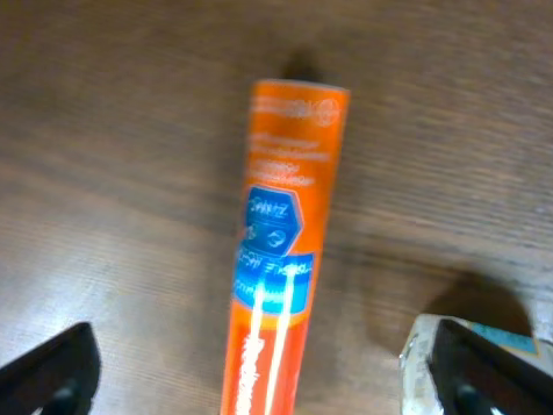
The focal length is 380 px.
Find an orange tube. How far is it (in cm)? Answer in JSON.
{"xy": [299, 108], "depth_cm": 9.7}
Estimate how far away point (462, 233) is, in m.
0.132
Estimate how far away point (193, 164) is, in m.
0.135
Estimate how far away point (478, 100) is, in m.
0.120
